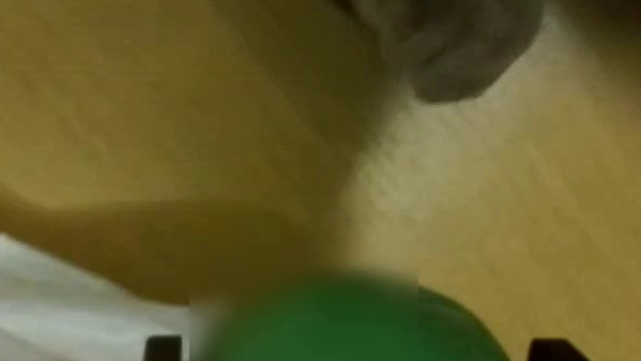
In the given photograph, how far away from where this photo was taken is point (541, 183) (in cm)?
26.2

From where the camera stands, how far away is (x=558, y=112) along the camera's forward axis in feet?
0.840

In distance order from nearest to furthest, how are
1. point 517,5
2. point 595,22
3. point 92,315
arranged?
point 517,5
point 92,315
point 595,22

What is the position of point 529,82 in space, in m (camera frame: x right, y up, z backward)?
(0.061, 0.029, -0.252)

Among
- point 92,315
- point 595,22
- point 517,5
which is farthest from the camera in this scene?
point 595,22

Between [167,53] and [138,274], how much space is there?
72 millimetres

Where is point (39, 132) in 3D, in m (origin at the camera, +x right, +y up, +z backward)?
(-0.085, 0.015, -0.233)

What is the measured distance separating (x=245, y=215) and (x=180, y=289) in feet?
0.110

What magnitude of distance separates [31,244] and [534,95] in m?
0.163

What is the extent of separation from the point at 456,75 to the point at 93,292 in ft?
0.390

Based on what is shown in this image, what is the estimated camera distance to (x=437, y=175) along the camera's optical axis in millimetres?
256

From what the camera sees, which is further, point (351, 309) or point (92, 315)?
point (92, 315)

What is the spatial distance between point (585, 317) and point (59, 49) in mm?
193

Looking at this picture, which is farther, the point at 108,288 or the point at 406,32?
the point at 108,288

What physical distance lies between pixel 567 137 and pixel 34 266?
168mm

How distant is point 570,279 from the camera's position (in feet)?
0.896

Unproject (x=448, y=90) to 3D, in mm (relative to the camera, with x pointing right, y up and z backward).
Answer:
(32, 22, -211)

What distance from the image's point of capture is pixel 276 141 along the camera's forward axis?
0.245m

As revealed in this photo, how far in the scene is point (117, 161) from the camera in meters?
0.239

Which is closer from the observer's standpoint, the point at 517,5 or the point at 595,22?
the point at 517,5

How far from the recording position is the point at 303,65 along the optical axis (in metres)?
0.240

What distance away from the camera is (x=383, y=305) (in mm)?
143

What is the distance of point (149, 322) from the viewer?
0.229 metres
